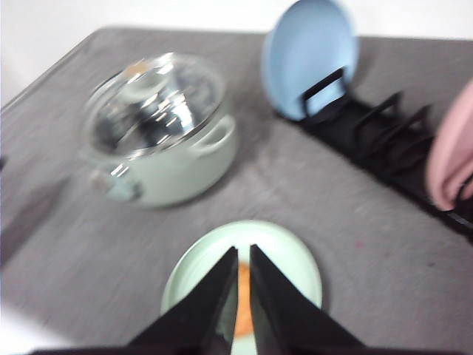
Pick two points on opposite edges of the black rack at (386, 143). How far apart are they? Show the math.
Actual span ≈ 13.2 cm
Edge pixels: (379, 180), (429, 105)
Span in the image = √((429 − 379)² + (180 − 105)²) = 90 px
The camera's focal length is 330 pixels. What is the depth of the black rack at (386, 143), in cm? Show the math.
Depth = focal length × actual span ÷ span in the image = 330 × 13.2 ÷ 90 = 48.4 cm
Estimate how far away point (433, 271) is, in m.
0.43
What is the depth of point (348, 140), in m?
0.58
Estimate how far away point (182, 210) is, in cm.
55.9
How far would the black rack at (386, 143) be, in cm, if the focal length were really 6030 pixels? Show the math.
Depth = focal length × actual span ÷ span in the image = 6030 × 13.2 ÷ 90 = 884.4 cm
